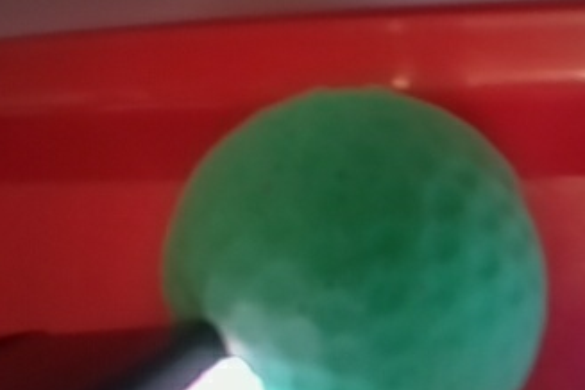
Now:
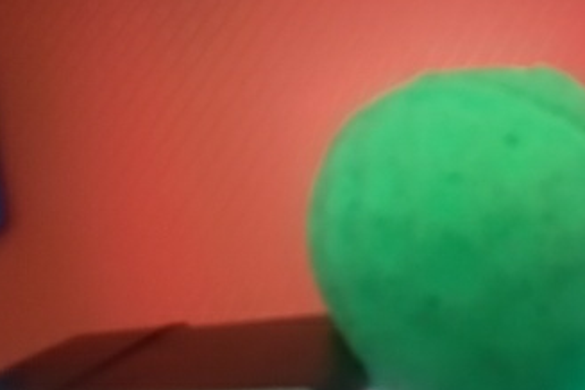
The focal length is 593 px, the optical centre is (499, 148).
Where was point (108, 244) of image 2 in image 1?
out of view
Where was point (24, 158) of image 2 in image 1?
out of view
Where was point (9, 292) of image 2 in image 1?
out of view
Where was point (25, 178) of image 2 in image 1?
out of view
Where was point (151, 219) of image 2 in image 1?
out of view
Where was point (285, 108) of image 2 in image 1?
out of view
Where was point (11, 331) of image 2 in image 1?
out of view
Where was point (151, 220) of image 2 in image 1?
out of view
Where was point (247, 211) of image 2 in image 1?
out of view
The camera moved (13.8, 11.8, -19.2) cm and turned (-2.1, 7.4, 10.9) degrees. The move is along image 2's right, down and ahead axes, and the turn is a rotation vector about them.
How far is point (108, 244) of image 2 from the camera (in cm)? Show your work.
Match in image 1: out of view, so can't triangulate
Estimated depth: about 26.2 cm
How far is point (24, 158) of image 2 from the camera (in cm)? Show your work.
Match in image 1: out of view, so can't triangulate
Estimated depth: about 26.5 cm
